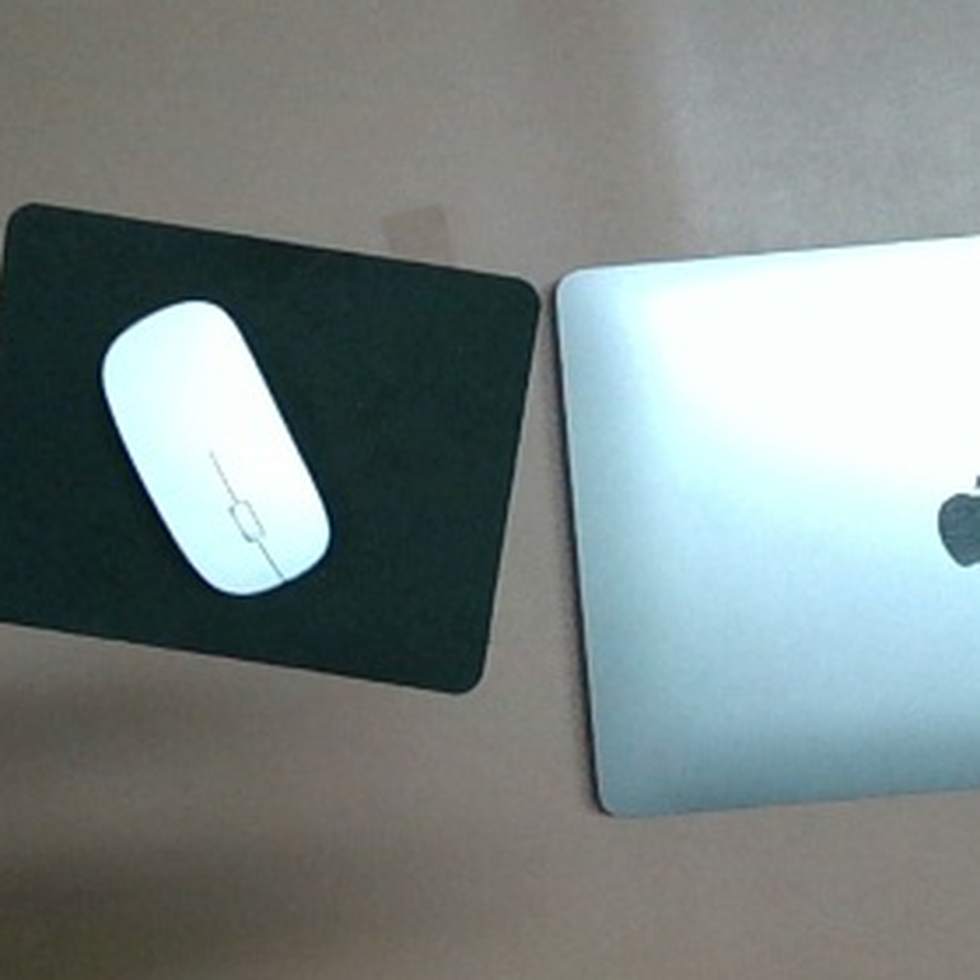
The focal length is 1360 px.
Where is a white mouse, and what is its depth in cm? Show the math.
Pixel: (222, 470)
Opposite edges: (148, 320), (279, 583)
Size in pixels = √((279 − 148)² + (583 − 320)²) = 294 px
Real size ≈ 11.0 cm
Distance from the camera = focal length × real size / size in pixels = 1360 × 11.0 / 294 = 50.9 cm
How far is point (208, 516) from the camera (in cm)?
50.6
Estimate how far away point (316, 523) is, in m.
0.51
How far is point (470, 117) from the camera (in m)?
0.51
